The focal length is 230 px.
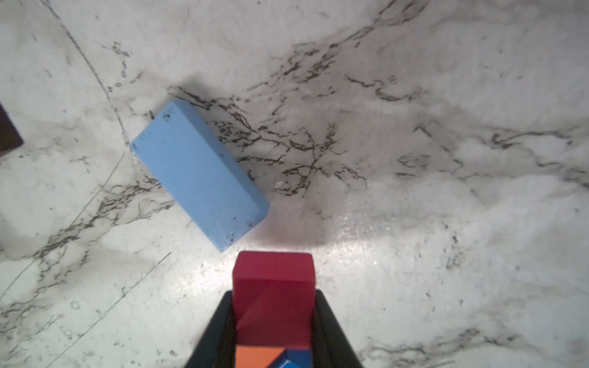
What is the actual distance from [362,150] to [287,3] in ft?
0.219

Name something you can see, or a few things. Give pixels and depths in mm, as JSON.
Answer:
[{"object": "dark red block", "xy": [274, 278], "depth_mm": 79}, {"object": "light blue brick", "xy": [198, 173], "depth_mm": 93}]

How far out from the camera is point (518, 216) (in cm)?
11.5

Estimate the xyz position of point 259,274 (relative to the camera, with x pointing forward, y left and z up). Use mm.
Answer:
(80, 13, -30)

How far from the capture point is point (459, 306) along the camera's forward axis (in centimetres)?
12.8

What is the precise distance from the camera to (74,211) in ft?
0.370

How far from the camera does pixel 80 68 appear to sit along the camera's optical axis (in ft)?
0.310

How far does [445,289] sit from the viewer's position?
126mm

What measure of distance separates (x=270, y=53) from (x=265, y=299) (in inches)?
3.63

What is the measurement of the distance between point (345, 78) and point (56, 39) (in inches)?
5.20

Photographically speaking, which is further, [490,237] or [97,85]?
[490,237]

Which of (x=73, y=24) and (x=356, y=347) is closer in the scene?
(x=73, y=24)

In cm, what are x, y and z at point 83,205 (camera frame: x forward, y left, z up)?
(11.2, 11.4, -1.1)

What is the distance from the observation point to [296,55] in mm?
95

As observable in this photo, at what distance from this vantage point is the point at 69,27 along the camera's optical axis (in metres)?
0.090

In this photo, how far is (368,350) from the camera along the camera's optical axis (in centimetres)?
13.6

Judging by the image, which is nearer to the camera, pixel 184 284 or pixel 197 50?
pixel 197 50

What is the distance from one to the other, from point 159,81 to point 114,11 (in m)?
0.032
